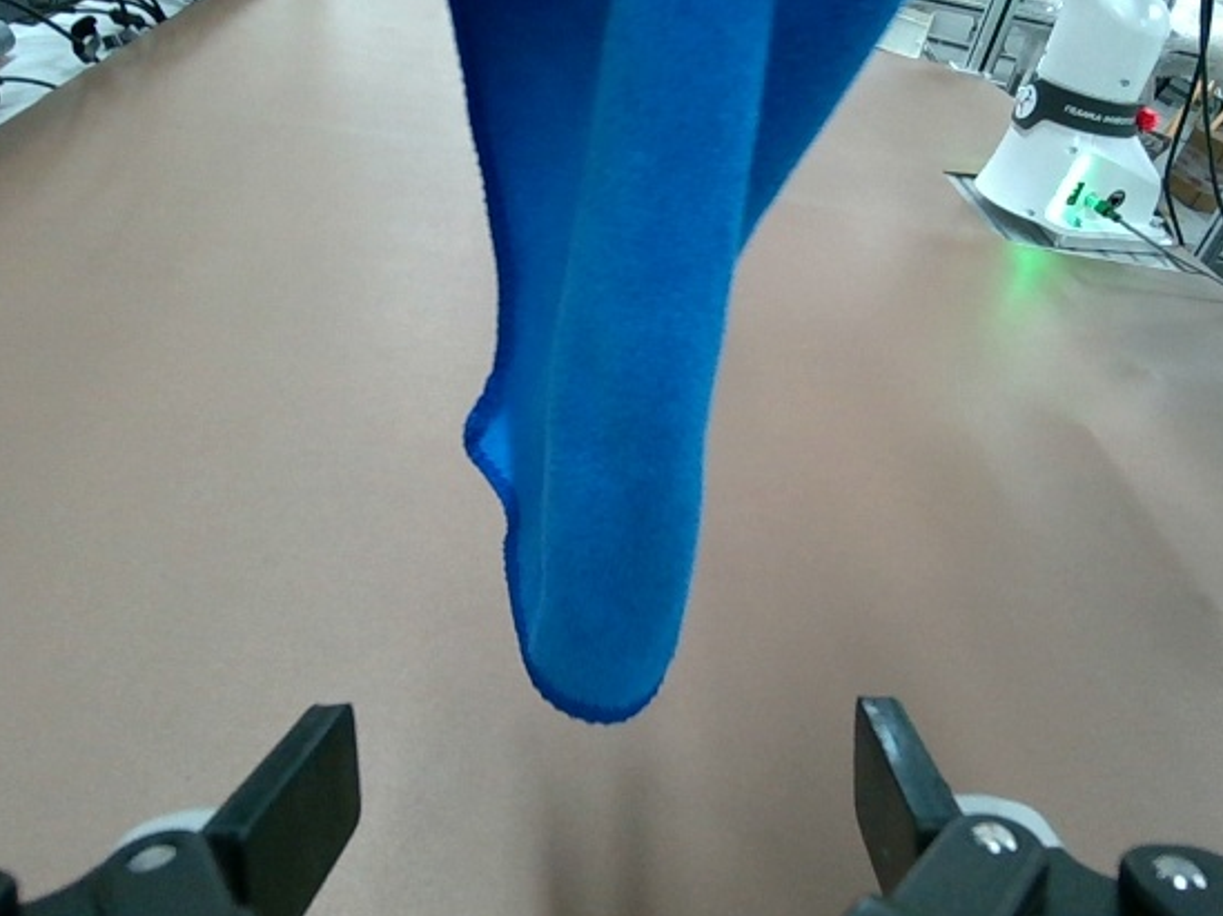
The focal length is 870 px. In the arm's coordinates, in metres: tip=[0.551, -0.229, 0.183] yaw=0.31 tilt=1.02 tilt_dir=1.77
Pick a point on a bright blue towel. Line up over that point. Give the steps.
Bright blue towel: pixel (669, 10)
Spot straight below the gripper: below the image
Offset right in the image ≈ -0.009 m
Offset up in the image ≈ 0.061 m
Image right, in the arm's axes = (cos(yaw), sin(yaw)) = (cos(0.31), sin(0.31)) = (0.952, 0.305)
Image up, in the arm's axes = (-sin(yaw), cos(yaw)) = (-0.305, 0.952)
Move = offset right × image right + offset up × image up = -0.009 × (0.952, 0.305) + 0.061 × (-0.305, 0.952) = (-0.027, 0.055) m
New position = tip + move = (0.551, -0.229) + (-0.027, 0.055) = (0.524, -0.174) m
Distance to move = √((-0.027)² + 0.055²) = 0.061 m
Lined up before the move (within 0.02 m)? 0.061 ≥ 0.02, so no
